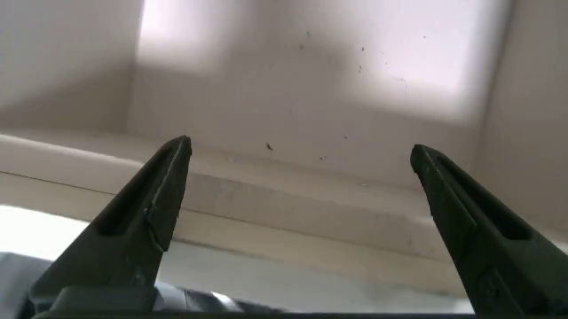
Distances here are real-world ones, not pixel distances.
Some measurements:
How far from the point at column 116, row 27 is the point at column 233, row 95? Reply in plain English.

Measured point to point, the point at column 233, row 95 and the point at column 116, row 27 are 4.4 inches apart.

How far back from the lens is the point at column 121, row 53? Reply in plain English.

From the lens, the point at column 121, row 53 is about 9.8 inches away.

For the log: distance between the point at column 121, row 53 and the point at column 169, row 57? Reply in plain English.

The real-world distance between the point at column 121, row 53 and the point at column 169, row 57 is approximately 1.6 inches.

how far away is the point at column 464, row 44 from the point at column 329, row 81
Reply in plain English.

The direct distance between the point at column 329, row 81 and the point at column 464, row 44 works out to 4.8 inches.

